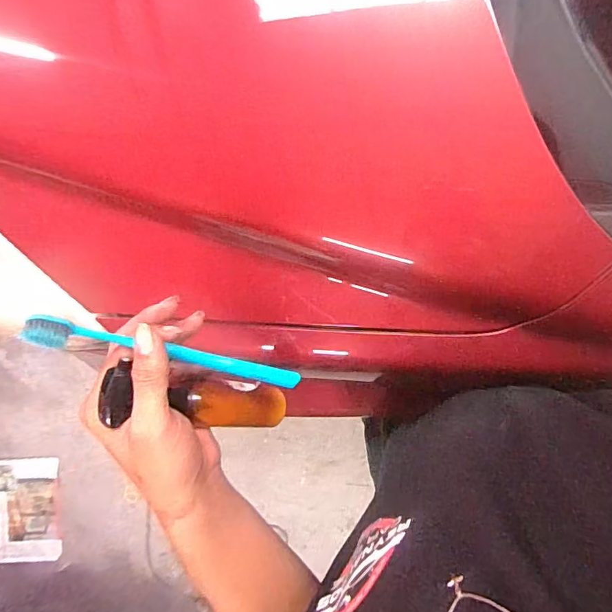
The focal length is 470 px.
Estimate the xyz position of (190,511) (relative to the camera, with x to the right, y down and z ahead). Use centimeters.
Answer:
(-7.4, 13.7, 33.6)

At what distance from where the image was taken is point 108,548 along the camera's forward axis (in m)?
1.511

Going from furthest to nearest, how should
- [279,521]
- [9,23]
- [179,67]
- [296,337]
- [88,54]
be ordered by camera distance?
1. [179,67]
2. [279,521]
3. [88,54]
4. [9,23]
5. [296,337]

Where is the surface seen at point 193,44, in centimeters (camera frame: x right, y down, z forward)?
(-40.0, -97.0, 176.3)

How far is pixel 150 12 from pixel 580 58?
5.046ft

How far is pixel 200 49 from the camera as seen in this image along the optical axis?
1.810 m

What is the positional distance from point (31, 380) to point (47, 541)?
47.0 centimetres

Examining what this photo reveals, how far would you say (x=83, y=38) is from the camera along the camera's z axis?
4.140 feet

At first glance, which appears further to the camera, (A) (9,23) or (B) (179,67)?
(B) (179,67)

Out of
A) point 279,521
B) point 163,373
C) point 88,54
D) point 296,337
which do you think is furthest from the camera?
point 279,521

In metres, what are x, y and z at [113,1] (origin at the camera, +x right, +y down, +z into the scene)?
(-0.526, -0.859, 1.364)

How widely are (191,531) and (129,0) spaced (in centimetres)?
157.2

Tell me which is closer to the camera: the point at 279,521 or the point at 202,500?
the point at 202,500

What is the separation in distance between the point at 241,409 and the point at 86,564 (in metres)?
1.400

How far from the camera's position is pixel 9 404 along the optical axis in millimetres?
1548

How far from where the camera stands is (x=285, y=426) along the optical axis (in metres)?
1.495

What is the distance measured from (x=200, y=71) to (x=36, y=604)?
1769 mm

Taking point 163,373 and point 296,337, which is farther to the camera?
point 296,337

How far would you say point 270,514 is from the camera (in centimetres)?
146.2

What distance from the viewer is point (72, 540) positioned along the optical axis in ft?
4.943

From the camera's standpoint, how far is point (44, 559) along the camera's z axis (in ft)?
4.921

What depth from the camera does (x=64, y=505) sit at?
4.994 feet

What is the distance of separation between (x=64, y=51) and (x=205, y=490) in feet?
4.045
